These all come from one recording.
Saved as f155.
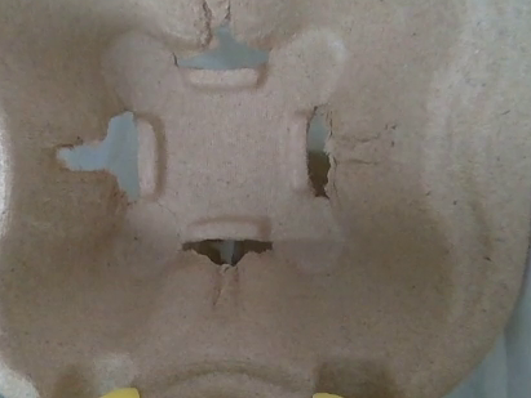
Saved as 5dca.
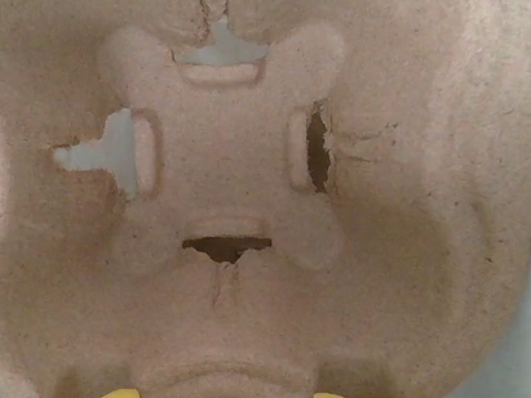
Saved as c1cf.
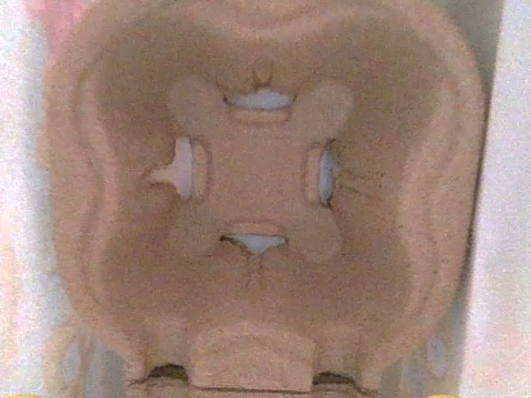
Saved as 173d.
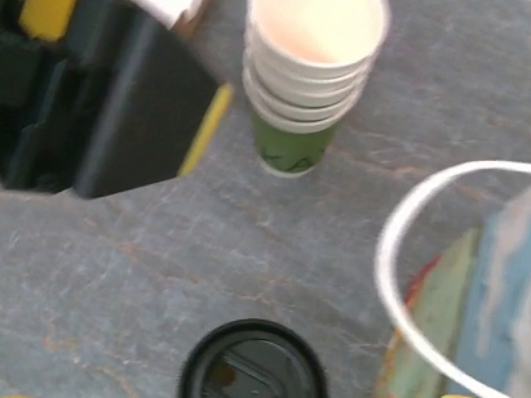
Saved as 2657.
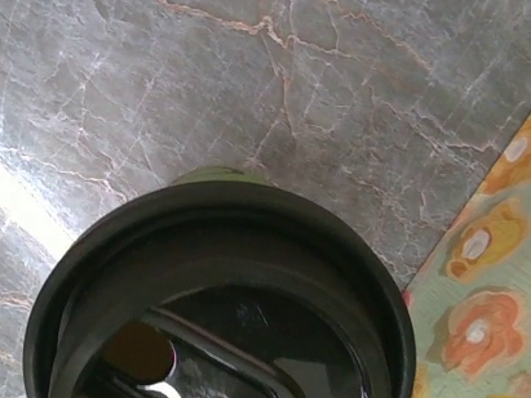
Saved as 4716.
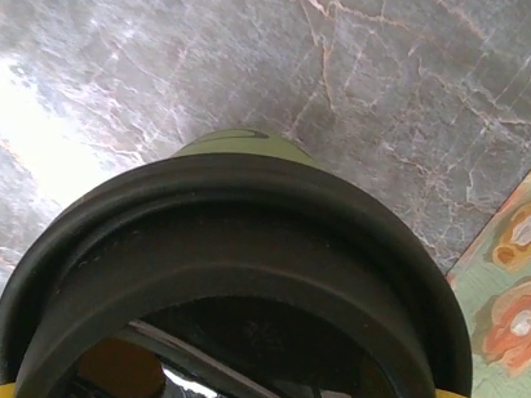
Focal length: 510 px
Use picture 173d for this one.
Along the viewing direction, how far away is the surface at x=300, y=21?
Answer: approx. 35.6 centimeters
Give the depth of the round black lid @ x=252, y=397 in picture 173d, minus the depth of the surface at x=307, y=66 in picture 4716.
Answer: 8.3 centimeters
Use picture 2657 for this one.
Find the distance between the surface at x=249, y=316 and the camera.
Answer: approx. 9.8 centimeters
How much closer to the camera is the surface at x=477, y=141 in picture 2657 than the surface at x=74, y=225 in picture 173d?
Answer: 22.3 centimeters
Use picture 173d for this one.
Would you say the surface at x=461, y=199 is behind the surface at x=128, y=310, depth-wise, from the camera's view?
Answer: yes
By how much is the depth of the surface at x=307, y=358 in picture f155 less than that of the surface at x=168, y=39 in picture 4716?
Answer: 10.1 centimeters
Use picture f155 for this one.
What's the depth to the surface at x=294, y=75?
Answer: approx. 10.7 centimeters
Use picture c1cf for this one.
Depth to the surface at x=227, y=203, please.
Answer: approx. 16.4 centimeters
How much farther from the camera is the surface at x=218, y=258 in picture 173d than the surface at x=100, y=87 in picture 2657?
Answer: 23.8 centimeters
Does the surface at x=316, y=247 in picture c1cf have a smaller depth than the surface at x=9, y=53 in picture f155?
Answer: no
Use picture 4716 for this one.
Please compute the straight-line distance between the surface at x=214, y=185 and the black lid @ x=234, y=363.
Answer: approx. 2.9 centimeters
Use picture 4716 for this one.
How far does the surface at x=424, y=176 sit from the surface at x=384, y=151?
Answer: approx. 1.9 centimeters
